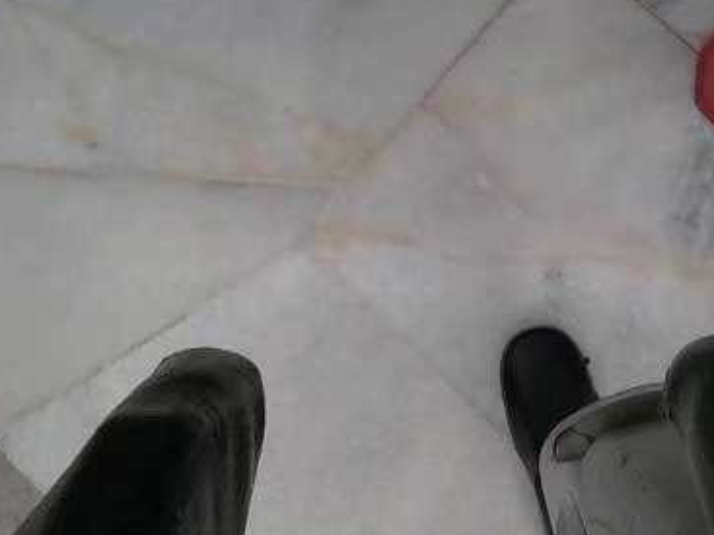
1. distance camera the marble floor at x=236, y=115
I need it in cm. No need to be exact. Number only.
66
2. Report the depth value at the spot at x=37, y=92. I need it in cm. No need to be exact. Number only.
69
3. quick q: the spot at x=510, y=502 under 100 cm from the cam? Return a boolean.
true
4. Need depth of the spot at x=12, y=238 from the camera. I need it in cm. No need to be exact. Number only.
69
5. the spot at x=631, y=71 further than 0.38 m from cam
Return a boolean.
true
